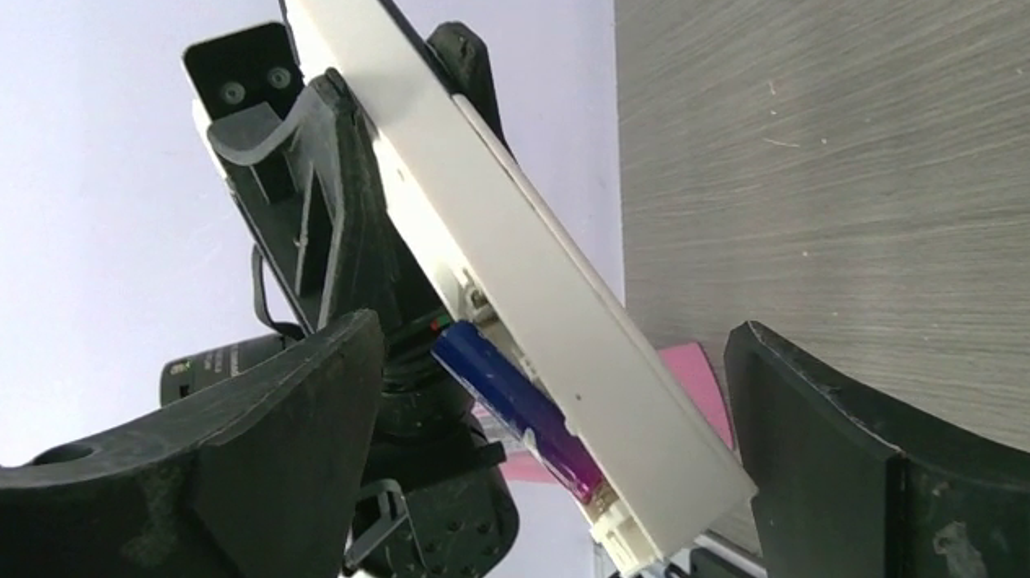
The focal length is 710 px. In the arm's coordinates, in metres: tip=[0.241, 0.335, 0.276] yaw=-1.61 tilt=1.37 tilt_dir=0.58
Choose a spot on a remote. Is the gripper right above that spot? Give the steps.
Remote: pixel (523, 272)
Where the gripper would land: (553, 337)
Offset right in the picture ≈ 0.015 m (measured parallel to the ground, though from here the point appears left of the landing spot)
Offset up in the picture ≈ 0.014 m
Picture right, in the arm's axes = (cos(yaw), sin(yaw)) = (cos(-1.61), sin(-1.61)) = (-0.039, -0.999)
Picture up, in the arm's axes = (-sin(yaw), cos(yaw)) = (0.999, -0.039)
Move = offset right * picture right + offset up * picture up = 0.015 * (-0.039, -0.999) + 0.014 * (0.999, -0.039) = (0.013, -0.016) m
New position = tip + move = (0.241, 0.335) + (0.013, -0.016) = (0.254, 0.319) m
Distance to move = sqrt(0.013^2 + (-0.016)^2) = 0.021 m
Lined up (within 0.02 m)? 0.021 >= 0.02, so no
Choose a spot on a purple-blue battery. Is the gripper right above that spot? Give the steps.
Purple-blue battery: pixel (517, 411)
Where the gripper would land: (553, 337)
Offset right in the picture ≈ 0.012 m (measured parallel to the ground, though from here the point appears left of the landing spot)
Offset up in the picture ≈ -0.013 m
Picture right, in the arm's axes = (cos(yaw), sin(yaw)) = (cos(-1.61), sin(-1.61)) = (-0.039, -0.999)
Picture up, in the arm's axes = (-sin(yaw), cos(yaw)) = (0.999, -0.039)
Move = offset right * picture right + offset up * picture up = 0.012 * (-0.039, -0.999) + (-0.013) * (0.999, -0.039) = (-0.013, -0.011) m
New position = tip + move = (0.241, 0.335) + (-0.013, -0.011) = (0.228, 0.324) m
Distance to move = sqrt((-0.013)^2 + (-0.011)^2) = 0.017 m
Lined up (within 0.02 m)? 0.017 < 0.02, so yes
